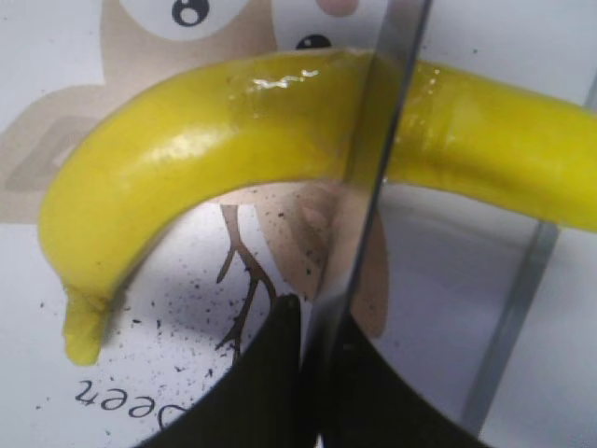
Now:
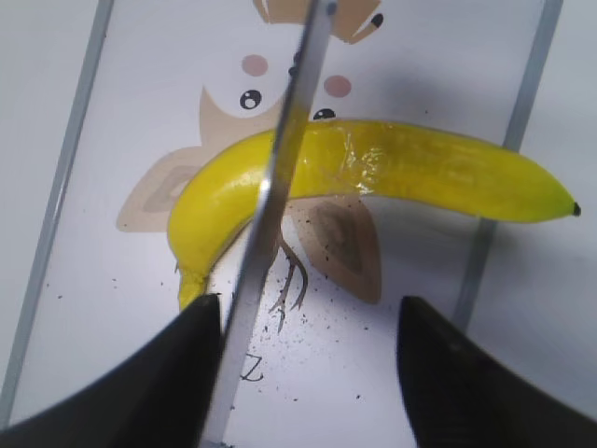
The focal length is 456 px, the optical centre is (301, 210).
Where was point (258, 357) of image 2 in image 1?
hidden
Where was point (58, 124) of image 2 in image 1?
out of view
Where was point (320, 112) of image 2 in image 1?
[307, 40]
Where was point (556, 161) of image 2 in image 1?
out of view
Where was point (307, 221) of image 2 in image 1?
[279, 215]
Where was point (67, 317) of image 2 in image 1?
out of view
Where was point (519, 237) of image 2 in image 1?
[580, 245]
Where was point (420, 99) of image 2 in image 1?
[463, 29]
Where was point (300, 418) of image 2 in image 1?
out of view
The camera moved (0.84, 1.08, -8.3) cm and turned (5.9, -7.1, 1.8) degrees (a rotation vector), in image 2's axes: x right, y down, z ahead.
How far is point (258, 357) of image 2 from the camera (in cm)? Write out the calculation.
Match in image 1: hidden, so can't triangulate
Estimated depth ≈ 23.5 cm
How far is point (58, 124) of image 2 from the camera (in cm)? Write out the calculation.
Match in image 1: out of view, so can't triangulate
Estimated depth ≈ 24.2 cm
